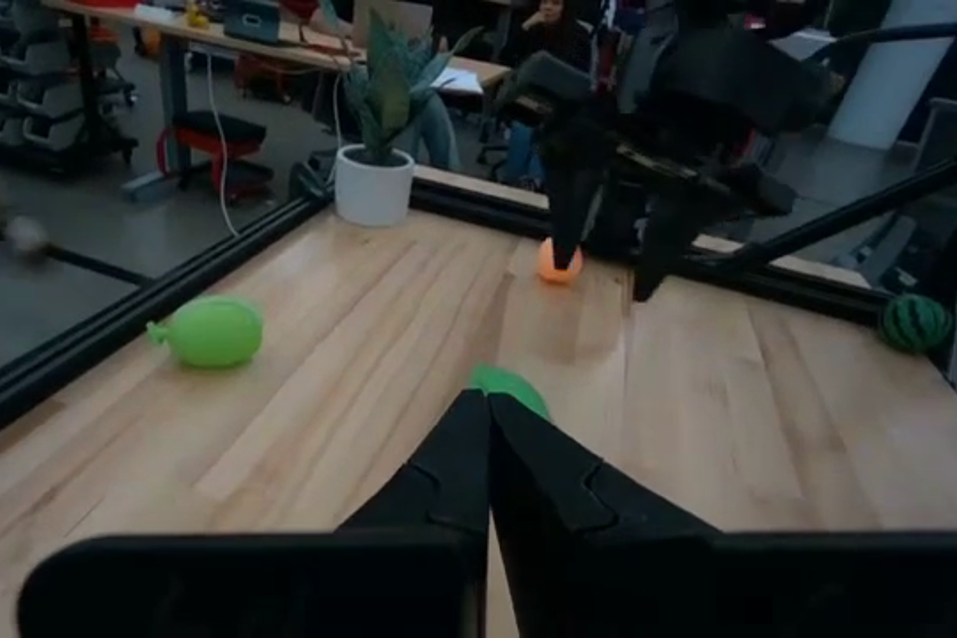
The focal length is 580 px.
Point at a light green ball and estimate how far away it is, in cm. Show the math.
Position in the image: (210, 334)
Edge pixels: (149, 332), (261, 332)
Size in pixels = 261 - 149 = 112 px
Physical size ≈ 8.2 cm
Depth = focal length * physical size / size in pixels = 580 * 8.2 / 112 = 42.5 cm
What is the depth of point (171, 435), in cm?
37.8
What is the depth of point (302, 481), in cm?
36.1
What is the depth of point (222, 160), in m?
2.68
